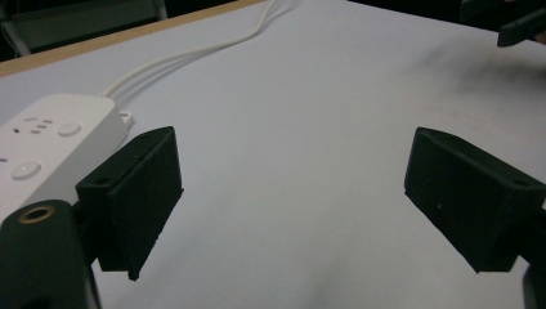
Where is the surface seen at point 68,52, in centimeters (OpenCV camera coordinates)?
(-30.4, -15.3, 41.2)

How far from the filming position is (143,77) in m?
0.33

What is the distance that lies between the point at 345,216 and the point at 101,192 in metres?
0.16

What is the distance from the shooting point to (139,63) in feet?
1.16

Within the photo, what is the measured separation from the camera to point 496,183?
68 millimetres

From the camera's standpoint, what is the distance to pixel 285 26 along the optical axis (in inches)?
18.63

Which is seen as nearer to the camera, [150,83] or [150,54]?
[150,83]

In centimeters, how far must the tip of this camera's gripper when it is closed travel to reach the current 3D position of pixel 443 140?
5.0

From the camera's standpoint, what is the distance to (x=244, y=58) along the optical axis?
37.6 cm

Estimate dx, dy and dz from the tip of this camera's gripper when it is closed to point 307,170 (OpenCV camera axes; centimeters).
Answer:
(1.7, 1.1, 11.3)

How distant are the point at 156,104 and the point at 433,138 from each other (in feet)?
0.88

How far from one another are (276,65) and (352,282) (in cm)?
28.2

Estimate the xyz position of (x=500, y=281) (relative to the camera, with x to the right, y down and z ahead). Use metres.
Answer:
(0.132, 0.074, 0.162)

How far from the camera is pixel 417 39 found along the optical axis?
1.462 feet

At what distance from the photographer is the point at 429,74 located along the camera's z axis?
0.36 meters

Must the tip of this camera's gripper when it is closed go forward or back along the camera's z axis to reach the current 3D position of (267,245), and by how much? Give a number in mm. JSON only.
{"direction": "forward", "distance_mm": 64}

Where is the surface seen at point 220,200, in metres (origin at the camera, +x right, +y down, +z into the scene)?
(-0.038, 0.033, 0.201)

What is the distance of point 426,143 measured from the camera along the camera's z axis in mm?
91

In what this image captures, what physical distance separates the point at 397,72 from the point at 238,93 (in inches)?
8.17

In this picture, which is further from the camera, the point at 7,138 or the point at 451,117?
the point at 451,117

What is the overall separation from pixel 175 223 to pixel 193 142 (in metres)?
0.08

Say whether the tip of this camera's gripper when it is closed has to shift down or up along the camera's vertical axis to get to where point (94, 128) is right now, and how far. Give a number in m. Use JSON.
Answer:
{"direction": "up", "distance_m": 0.022}

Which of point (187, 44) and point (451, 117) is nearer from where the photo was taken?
point (451, 117)

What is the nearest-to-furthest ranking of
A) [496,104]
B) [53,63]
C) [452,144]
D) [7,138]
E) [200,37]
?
[452,144] < [7,138] < [496,104] < [53,63] < [200,37]

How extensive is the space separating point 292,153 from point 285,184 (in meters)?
0.04

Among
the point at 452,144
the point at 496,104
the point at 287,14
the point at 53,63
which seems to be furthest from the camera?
the point at 287,14

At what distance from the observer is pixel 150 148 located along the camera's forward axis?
0.274 feet
